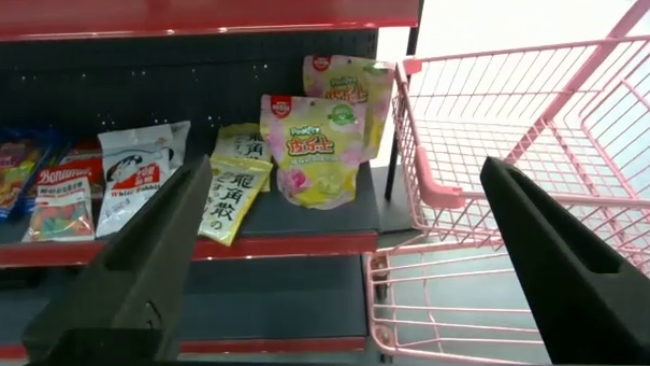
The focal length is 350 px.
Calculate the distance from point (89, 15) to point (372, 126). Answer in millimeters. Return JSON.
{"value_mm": 478}
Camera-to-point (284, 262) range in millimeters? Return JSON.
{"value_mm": 1016}
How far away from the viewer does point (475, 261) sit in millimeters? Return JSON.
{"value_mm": 1100}
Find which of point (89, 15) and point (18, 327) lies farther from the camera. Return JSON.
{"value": "point (18, 327)"}
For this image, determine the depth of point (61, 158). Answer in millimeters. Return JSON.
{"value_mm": 740}
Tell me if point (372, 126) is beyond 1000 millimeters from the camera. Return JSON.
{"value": false}
